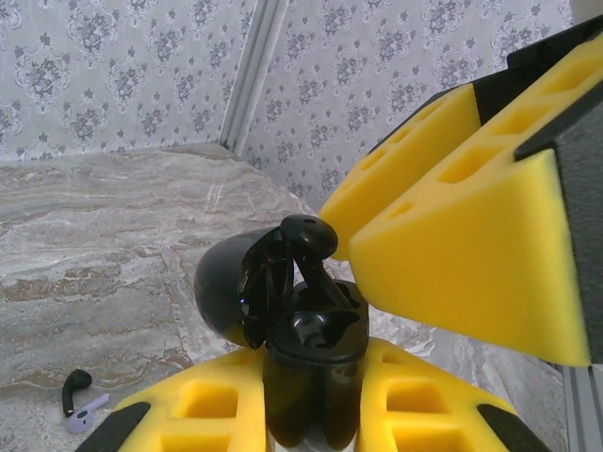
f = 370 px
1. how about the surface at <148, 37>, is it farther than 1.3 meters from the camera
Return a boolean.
False
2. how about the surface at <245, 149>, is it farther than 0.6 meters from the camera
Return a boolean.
True
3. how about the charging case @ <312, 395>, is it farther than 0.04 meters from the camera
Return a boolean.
True
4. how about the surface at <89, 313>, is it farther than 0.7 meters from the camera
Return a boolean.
False
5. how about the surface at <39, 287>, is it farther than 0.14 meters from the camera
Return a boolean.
True
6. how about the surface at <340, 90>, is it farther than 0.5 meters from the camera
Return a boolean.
True
